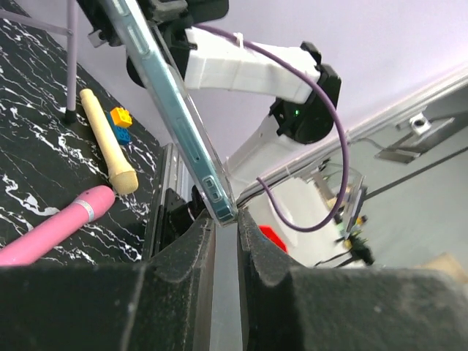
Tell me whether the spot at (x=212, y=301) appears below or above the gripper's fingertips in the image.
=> below
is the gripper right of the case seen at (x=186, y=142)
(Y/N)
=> Y
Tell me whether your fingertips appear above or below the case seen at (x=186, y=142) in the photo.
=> below
